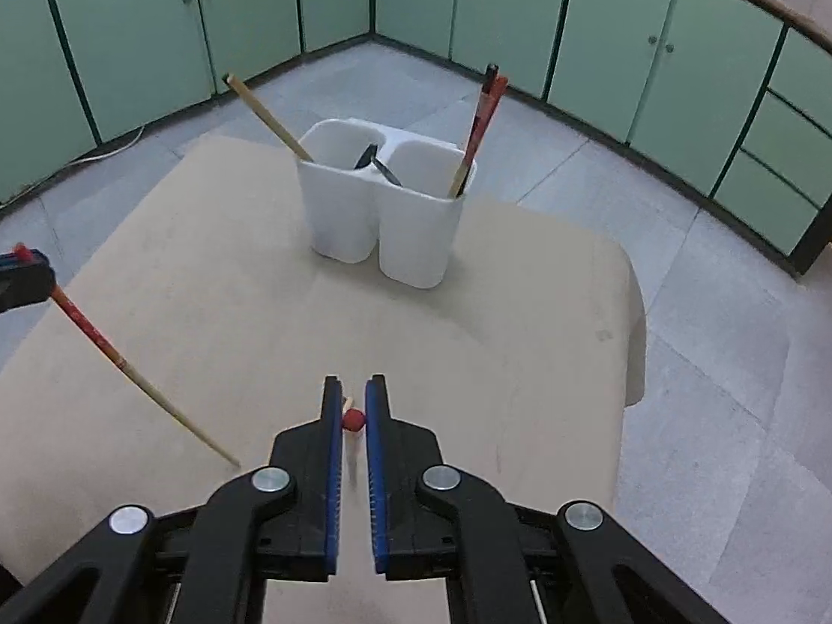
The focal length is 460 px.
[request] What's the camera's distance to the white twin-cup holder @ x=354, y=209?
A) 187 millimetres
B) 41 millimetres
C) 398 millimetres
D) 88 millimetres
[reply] C
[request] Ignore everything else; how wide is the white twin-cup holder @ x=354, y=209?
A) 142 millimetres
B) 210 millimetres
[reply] A
